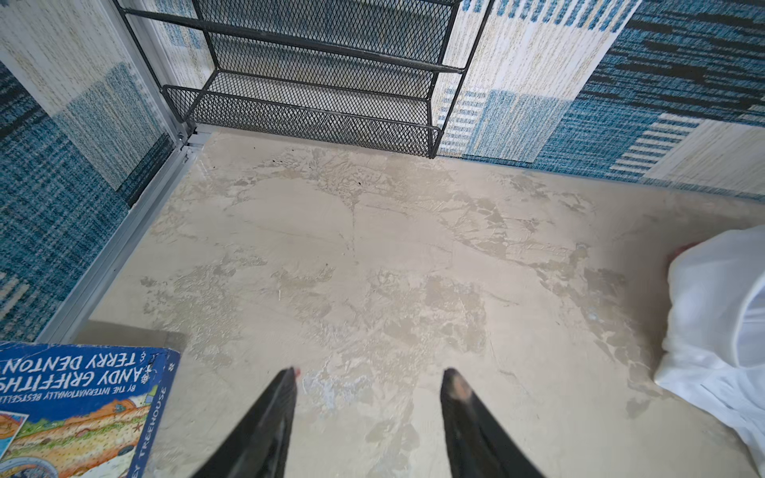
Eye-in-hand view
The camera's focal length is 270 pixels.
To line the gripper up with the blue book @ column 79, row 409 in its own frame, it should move 22.8 centimeters to the left and 12.7 centimeters down.
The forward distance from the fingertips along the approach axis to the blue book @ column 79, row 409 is 7.2 centimeters.
